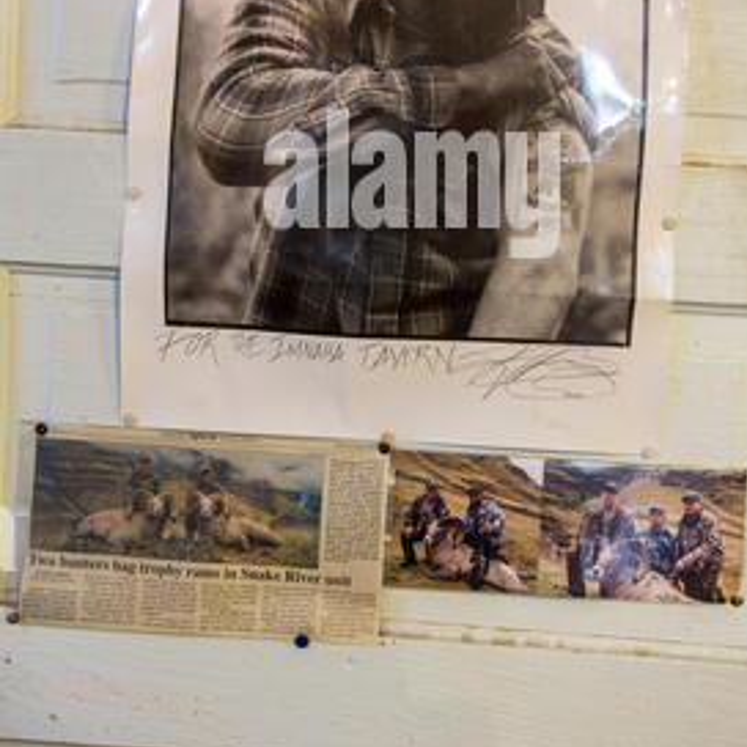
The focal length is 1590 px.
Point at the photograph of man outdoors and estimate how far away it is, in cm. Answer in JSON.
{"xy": [407, 105], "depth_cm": 118.6}
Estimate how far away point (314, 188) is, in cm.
119.2
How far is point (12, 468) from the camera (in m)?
1.23
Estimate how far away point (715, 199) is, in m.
1.19
